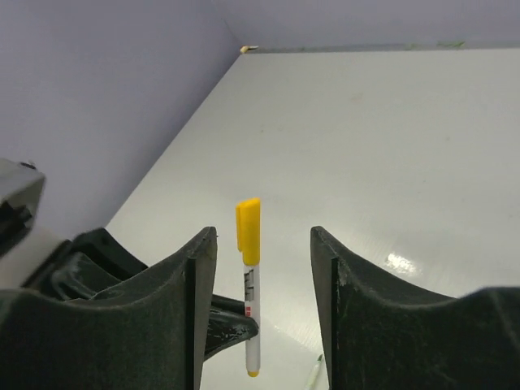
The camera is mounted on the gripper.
Q: Determine if the end effector, advanced 16 mm along its pointing direction, would still be short of the yellow cap at (248,209).
A: Yes.
Q: Sideways adjustment for the yellow cap at (248,209)? Answer in a sentence.
A: Seen from the wrist camera, the yellow cap at (248,209) is offset from the fingertips by 9 mm left.
